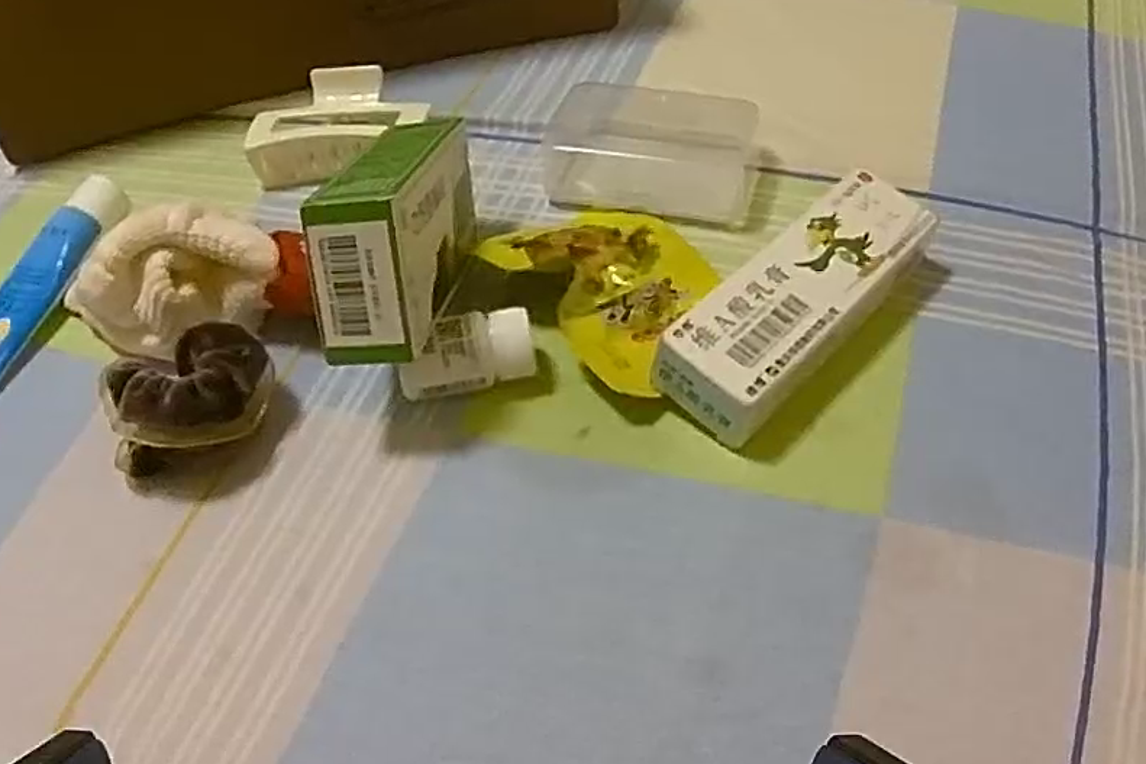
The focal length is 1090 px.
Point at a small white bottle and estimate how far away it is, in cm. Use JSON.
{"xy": [474, 348], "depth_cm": 36.9}
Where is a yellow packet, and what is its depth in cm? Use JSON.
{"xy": [635, 268], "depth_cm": 39.1}
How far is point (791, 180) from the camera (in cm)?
43.3
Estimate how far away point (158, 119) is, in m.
0.533
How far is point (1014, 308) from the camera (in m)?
0.370
